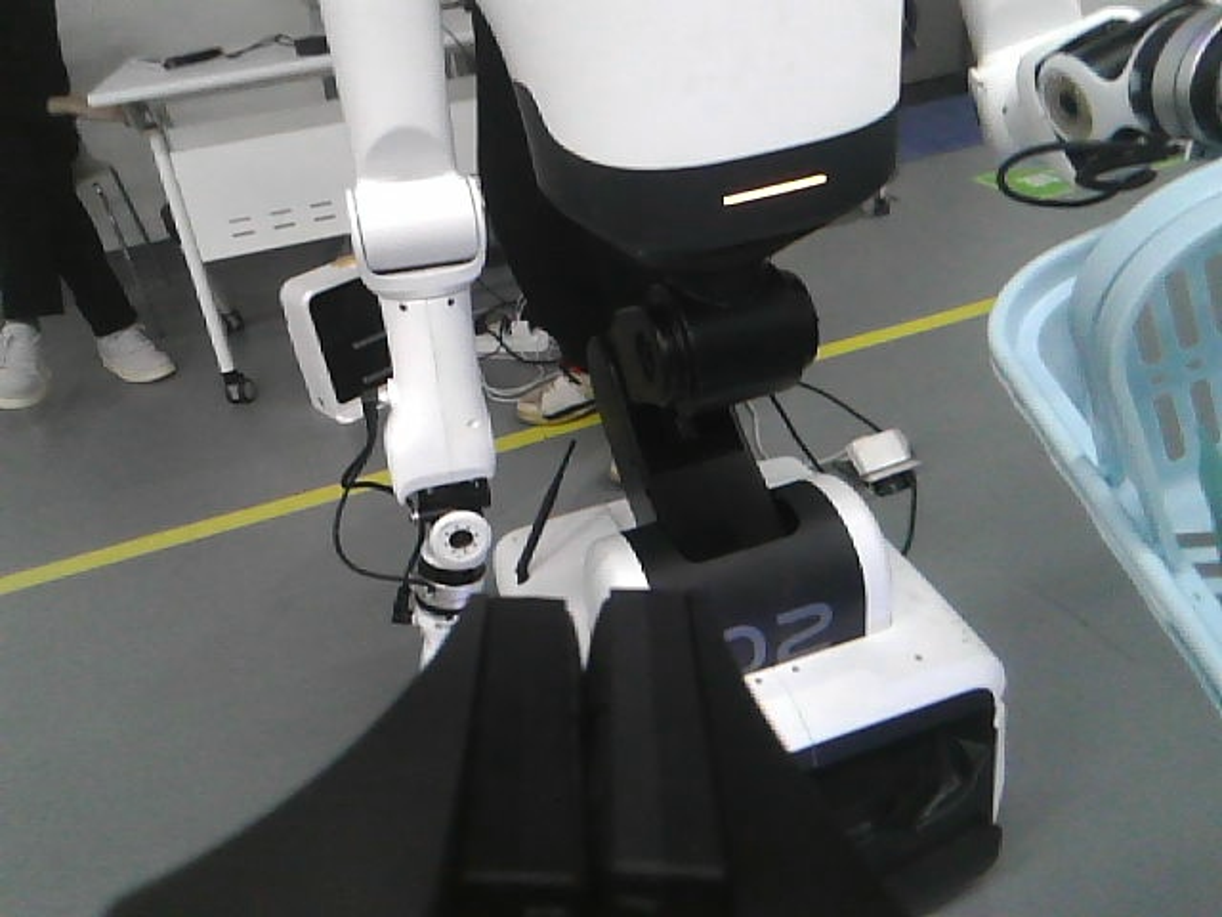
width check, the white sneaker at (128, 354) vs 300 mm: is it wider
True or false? false
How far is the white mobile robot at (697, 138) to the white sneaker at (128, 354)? 2343 mm
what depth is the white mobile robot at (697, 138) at 627 mm
